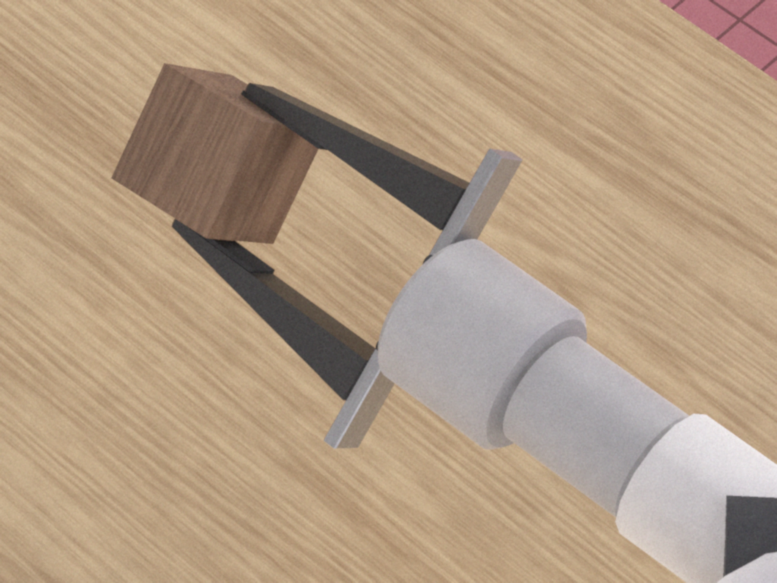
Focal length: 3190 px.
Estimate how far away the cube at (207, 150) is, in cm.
118.5
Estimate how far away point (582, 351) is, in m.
1.084
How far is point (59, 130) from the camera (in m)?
1.295
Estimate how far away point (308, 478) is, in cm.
119.1
